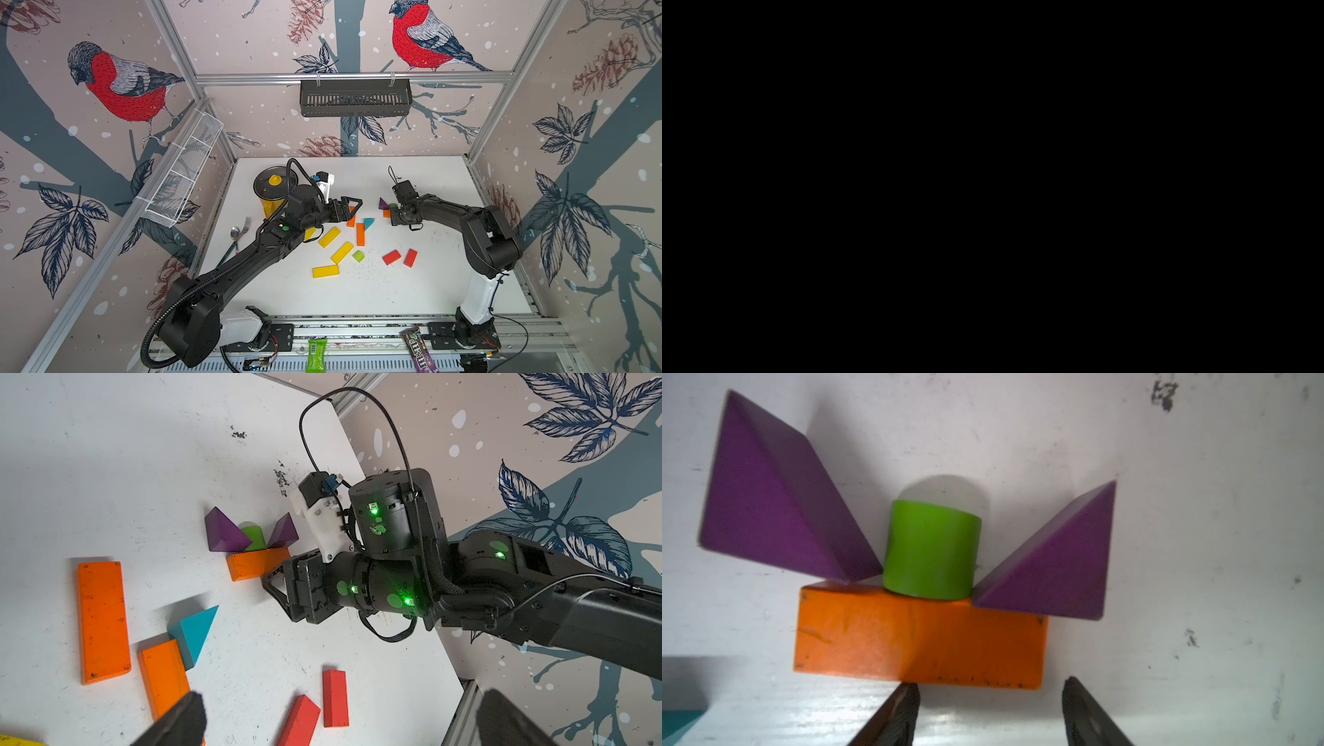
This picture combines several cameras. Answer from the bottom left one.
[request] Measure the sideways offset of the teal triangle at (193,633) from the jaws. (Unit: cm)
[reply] left by 13.4 cm
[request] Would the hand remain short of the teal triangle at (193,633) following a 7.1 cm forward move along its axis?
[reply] yes
